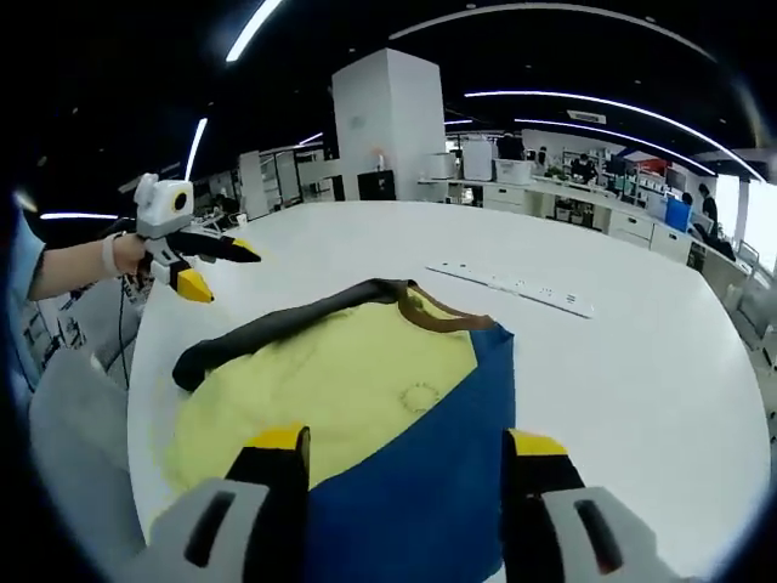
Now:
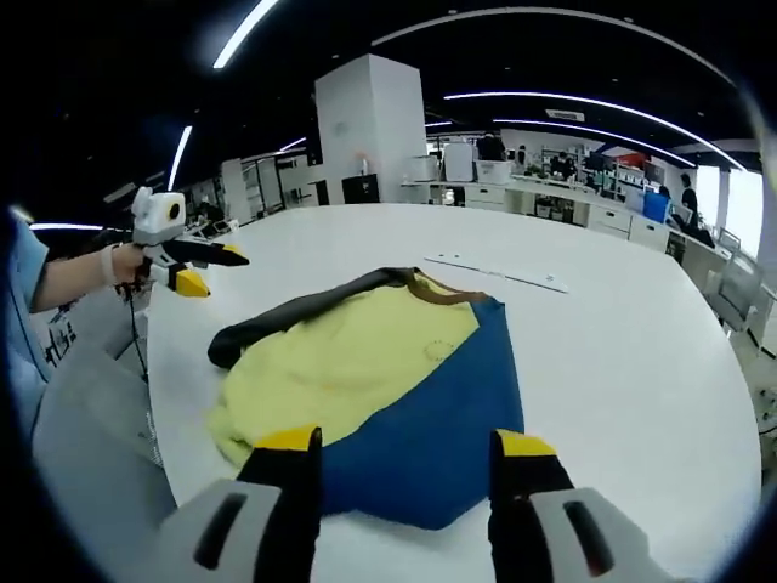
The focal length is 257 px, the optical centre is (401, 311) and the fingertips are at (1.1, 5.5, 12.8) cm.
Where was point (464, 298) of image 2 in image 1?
[464, 324]
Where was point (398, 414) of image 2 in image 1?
[369, 477]
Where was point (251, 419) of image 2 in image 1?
[198, 461]
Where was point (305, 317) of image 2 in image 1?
[277, 337]
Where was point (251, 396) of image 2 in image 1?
[204, 432]
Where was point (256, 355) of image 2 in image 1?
[217, 382]
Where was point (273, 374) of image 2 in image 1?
[232, 407]
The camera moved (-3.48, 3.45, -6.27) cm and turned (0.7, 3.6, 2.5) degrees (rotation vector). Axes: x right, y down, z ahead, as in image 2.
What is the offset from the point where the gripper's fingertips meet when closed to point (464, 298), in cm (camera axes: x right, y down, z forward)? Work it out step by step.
Same point in image 1: (464, 324)
Lens distortion: small
With the camera's turn undone = (464, 324) rotated by (-0.7, -3.6, -2.5) degrees = (448, 325)
Disparity in y = 325 - 298 = 27 px
Pixels from centre = 325 - 311 = 14 px
Depth = (focal length * move down - pixels from centre * move ahead) / disparity = (257 * 3.45 - 14 * (-6.27)) / 27 = (886.65 - (-87.78)) / 27 = 974.43 / 27 = 36.1 cm
Right of the camera: about 9.0 cm
Down from the camera: about -1.9 cm
From the fingertips = (right, down, depth) - fingertips = (9.0, -1.9, 36.1) - (1.1, 5.5, 12.8) = (7.9, -7.4, 23.3) cm
Between the fingers? no
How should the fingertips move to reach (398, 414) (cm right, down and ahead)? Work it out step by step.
Same point in image 1: (369, 477)
Lens distortion: too large to triangulate
Estimated depth: about 20.2 cm
Right of the camera: about -0.3 cm
Down from the camera: about 8.6 cm
From the fingertips = (right, down, depth) - fingertips = (-0.3, 8.6, 20.2) - (1.1, 5.5, 12.8) = (-1.4, 3.1, 7.4) cm
Between the fingers? no
